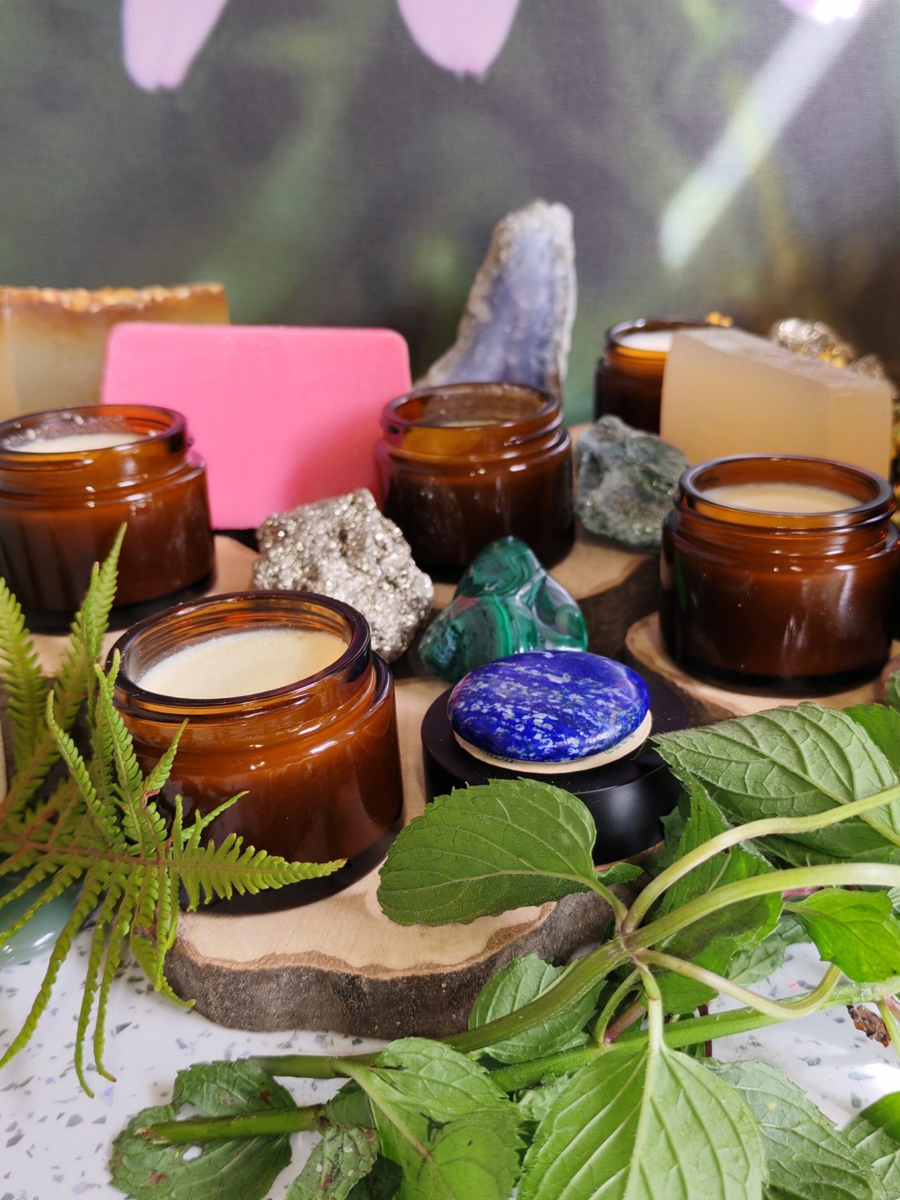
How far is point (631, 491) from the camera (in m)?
0.342
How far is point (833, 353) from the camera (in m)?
0.399
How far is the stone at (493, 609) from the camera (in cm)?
31.5
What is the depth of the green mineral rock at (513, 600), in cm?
31.5
